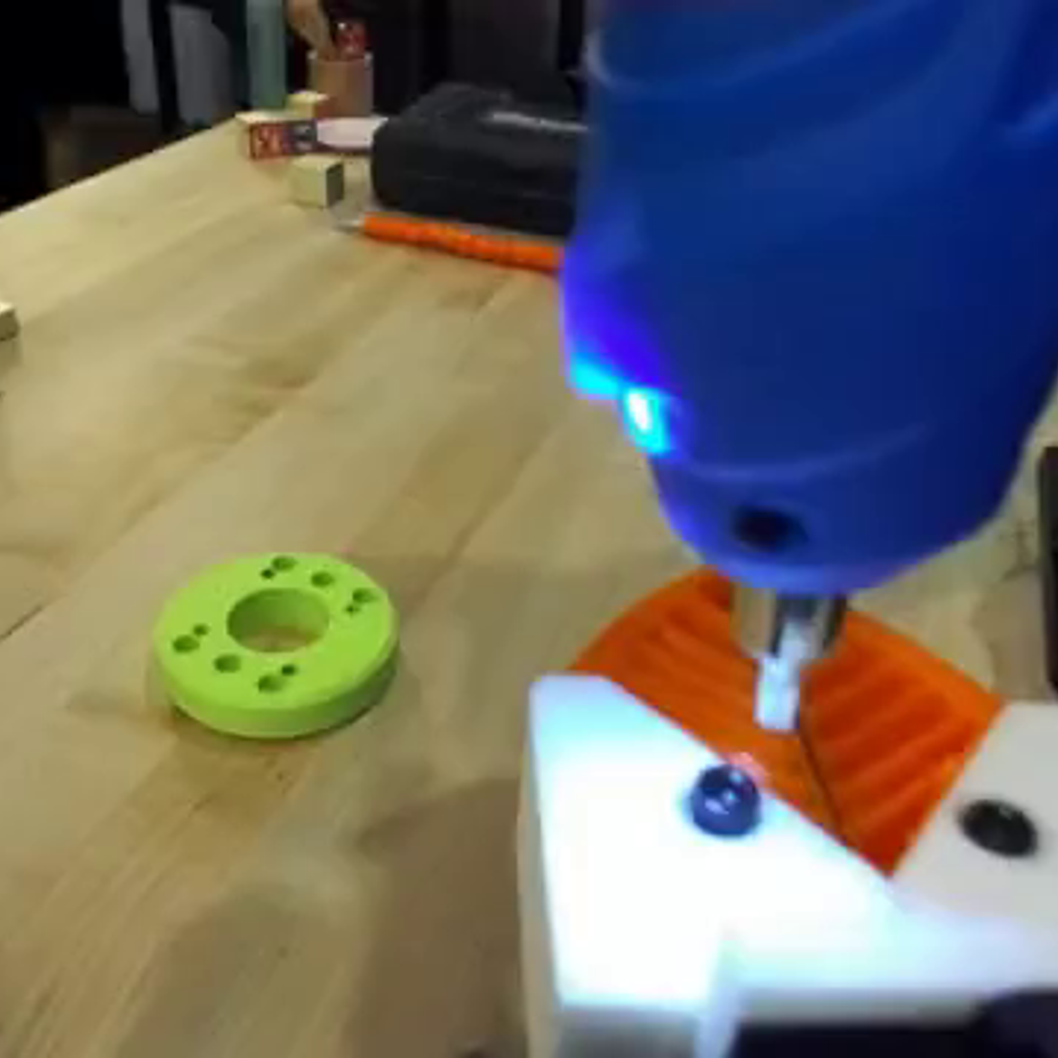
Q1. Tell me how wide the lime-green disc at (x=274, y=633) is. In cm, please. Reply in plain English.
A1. To grasp the lime-green disc at (x=274, y=633), the gripper must open about 8.6 centimeters.

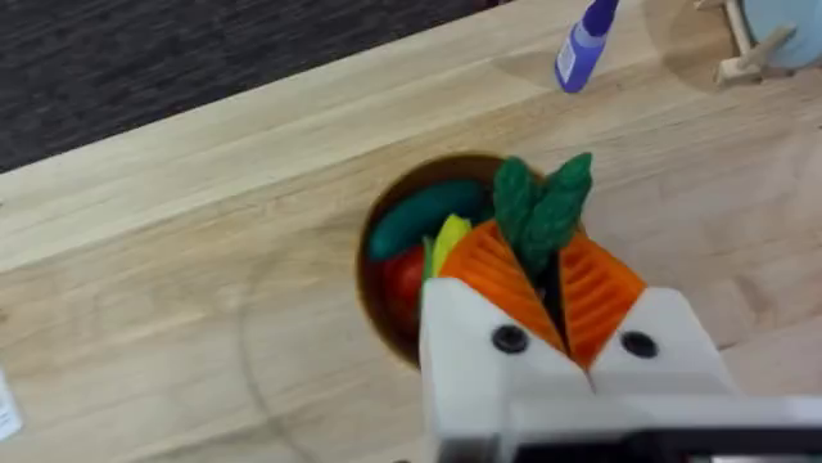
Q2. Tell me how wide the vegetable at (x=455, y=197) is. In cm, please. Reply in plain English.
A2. To grasp the vegetable at (x=455, y=197), the gripper must open about 2.8 centimeters.

